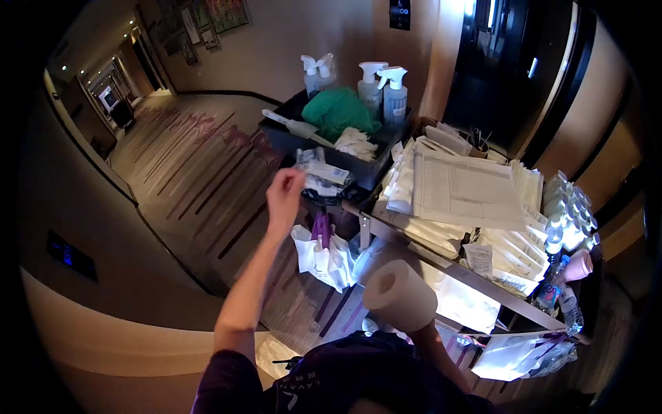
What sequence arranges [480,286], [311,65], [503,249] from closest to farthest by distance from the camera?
[503,249] < [480,286] < [311,65]

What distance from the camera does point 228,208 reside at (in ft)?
5.580

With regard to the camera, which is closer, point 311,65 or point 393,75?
point 393,75

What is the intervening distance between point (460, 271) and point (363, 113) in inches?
17.90

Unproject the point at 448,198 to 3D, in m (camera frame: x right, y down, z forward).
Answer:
(0.252, -0.021, 0.435)

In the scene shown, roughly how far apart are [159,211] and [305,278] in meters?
1.613

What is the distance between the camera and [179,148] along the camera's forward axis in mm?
1948

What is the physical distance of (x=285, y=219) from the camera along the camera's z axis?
16.21 inches

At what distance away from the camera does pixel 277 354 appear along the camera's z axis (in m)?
1.207

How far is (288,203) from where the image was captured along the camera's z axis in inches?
16.30

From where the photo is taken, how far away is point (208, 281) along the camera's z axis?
4.828ft

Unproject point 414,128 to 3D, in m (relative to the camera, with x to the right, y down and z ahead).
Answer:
(0.252, -0.260, 0.634)

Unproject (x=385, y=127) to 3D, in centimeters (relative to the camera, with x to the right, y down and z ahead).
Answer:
(14.1, -23.7, 58.2)

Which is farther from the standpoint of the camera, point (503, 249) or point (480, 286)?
point (480, 286)

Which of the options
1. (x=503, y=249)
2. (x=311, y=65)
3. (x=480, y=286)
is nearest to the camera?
(x=503, y=249)

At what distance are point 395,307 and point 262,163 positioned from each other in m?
1.847

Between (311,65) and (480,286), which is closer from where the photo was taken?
(480,286)

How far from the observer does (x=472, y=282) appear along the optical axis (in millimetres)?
424

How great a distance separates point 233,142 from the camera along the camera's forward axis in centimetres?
195.7

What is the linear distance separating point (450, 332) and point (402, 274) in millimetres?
1106

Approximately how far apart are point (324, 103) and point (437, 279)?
2.045 feet

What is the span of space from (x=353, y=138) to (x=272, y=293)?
133.4cm

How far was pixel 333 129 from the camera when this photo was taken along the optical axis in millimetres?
527
